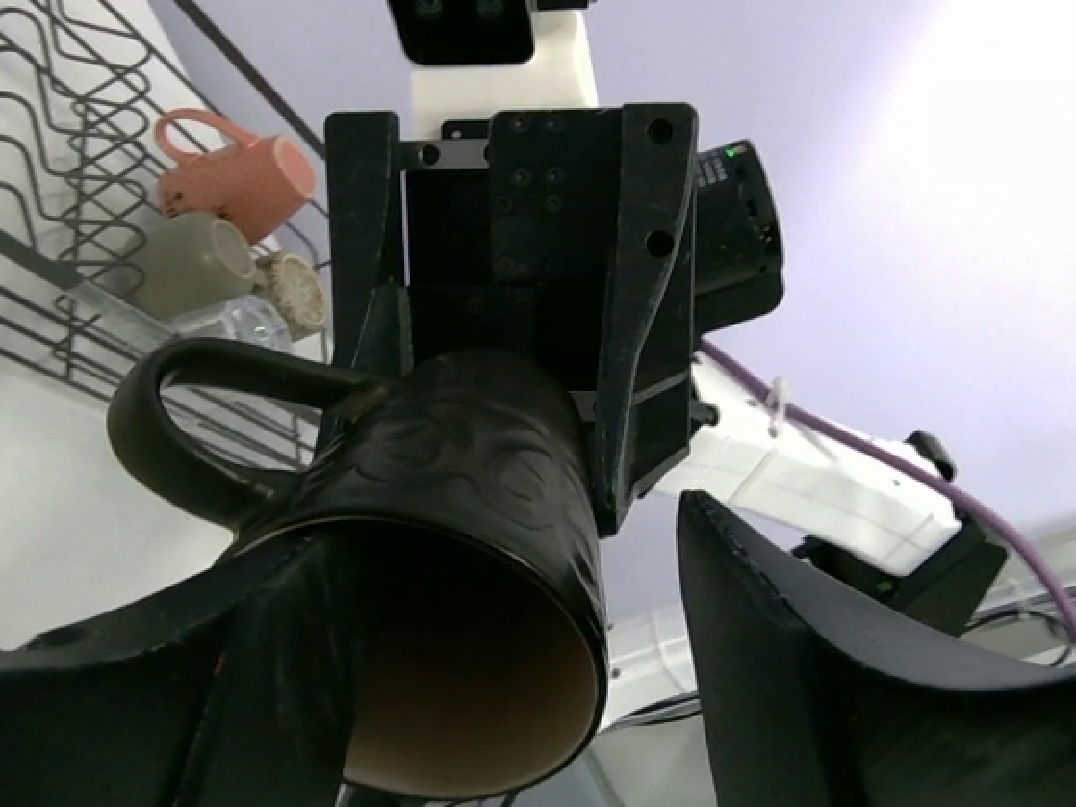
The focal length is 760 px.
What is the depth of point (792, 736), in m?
0.078
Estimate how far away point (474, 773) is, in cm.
14.1
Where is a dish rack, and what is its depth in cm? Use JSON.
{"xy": [60, 89], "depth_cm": 48.3}
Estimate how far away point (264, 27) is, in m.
0.664
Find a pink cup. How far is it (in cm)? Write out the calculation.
Location: (253, 183)
Edges: (169, 157), (306, 202)
Span in the image = √((306 − 169)² + (202 − 157)²) = 144 px
Real span ≈ 9.7 cm
Distance from the camera = focal length × real span / span in the image = 760 × 9.7 / 144 = 51.2 cm
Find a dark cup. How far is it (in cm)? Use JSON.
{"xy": [451, 474], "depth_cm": 12.3}
